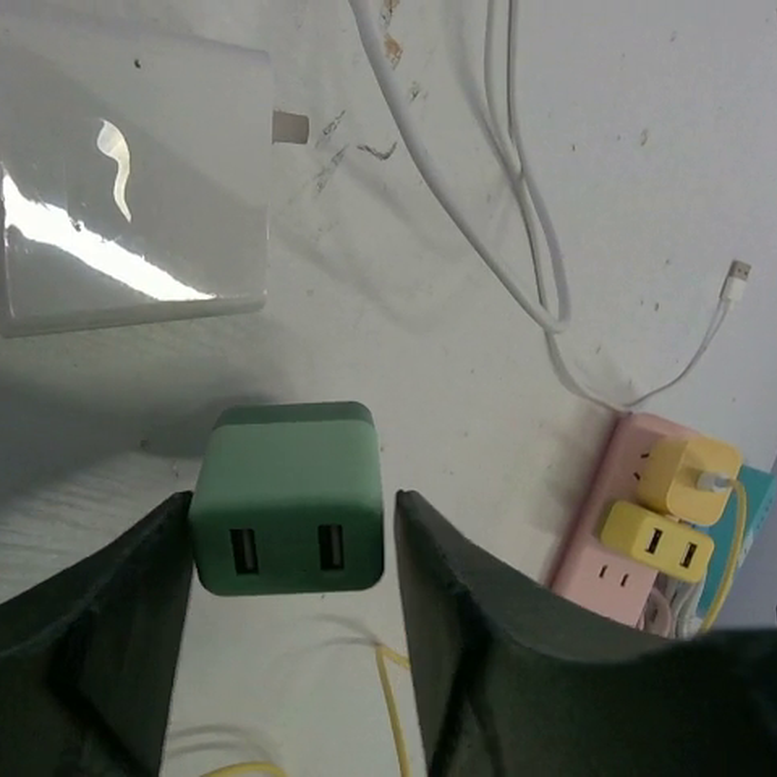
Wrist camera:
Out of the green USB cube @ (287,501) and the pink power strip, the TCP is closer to the green USB cube.
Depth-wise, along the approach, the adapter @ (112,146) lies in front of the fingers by 2.5 cm.
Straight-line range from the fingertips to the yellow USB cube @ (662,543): 23.8 cm.
